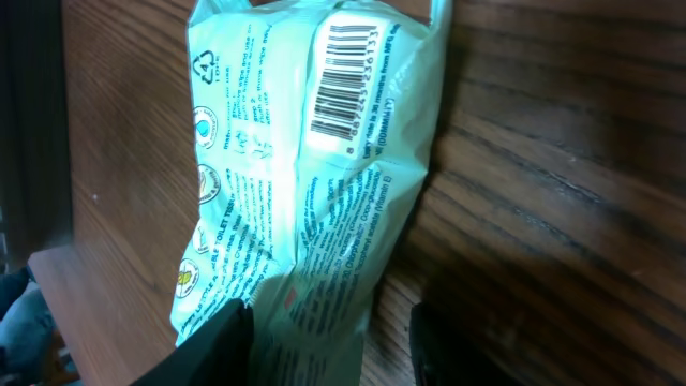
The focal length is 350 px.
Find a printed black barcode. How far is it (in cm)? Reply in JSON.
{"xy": [344, 76], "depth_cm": 7.4}
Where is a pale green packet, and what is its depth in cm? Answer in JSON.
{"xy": [317, 71], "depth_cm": 7.7}
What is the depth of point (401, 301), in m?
0.104
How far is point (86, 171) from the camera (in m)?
0.264
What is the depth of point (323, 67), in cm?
7.6
